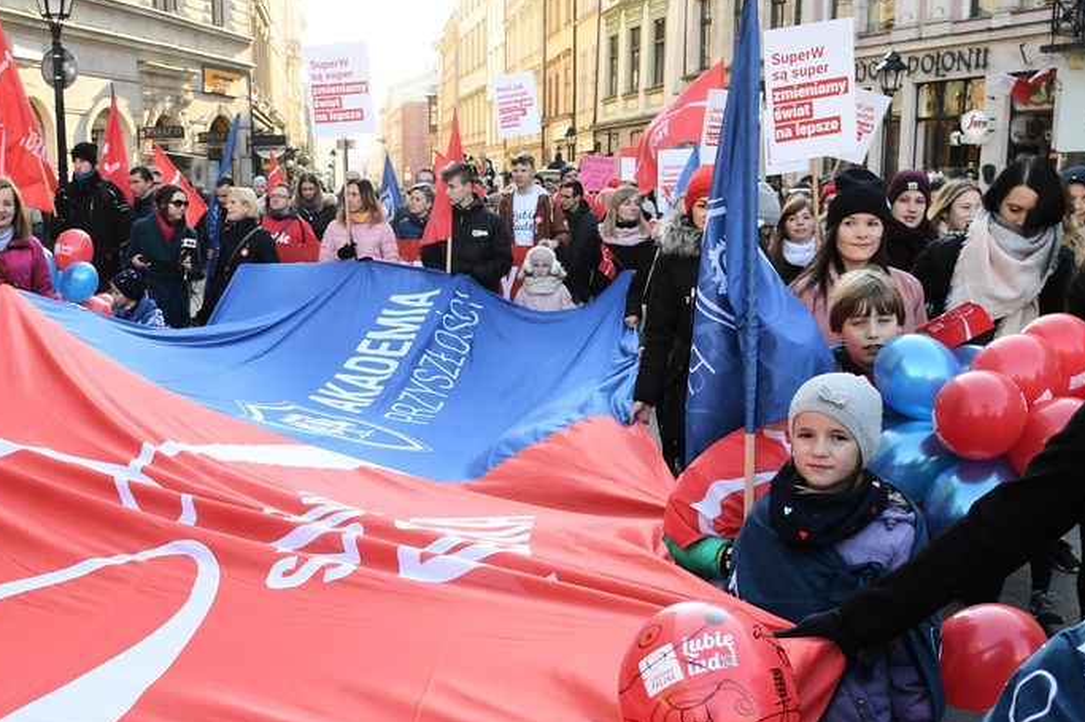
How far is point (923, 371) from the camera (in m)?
4.527
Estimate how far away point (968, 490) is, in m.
4.207
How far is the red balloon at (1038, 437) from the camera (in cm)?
421.5
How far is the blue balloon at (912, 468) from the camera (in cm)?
439.8
